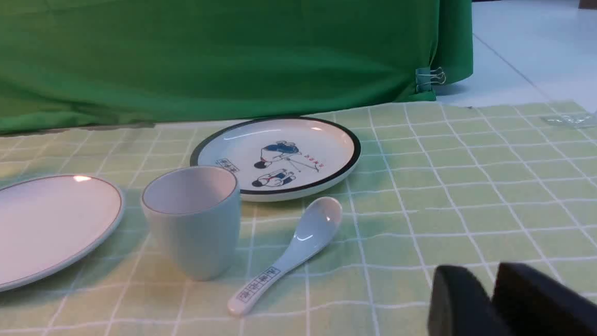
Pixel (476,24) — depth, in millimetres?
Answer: 1000 mm
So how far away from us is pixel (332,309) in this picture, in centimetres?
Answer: 33.1 cm
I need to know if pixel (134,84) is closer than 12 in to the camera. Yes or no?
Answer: no
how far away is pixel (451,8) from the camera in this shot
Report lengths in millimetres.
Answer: 612 mm
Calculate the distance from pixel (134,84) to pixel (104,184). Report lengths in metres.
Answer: 0.238 m
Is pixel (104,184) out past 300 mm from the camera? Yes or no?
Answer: yes
